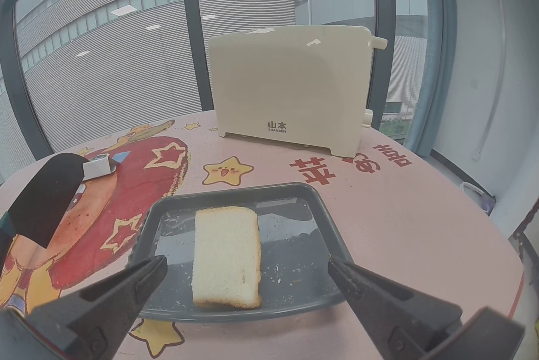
I need the width of the bread slice seen at (227,255).
4.2 cm
Say the depth of the bread slice seen at (227,255).
10.0 cm, roughly.
please estimate depth for the dark grey tray seen at (323,232)
Approximately 12.9 cm.
How long would a straight line from the bread slice seen at (227,255) to the dark grey tray seen at (323,232) be?
My estimate is 7.8 cm.
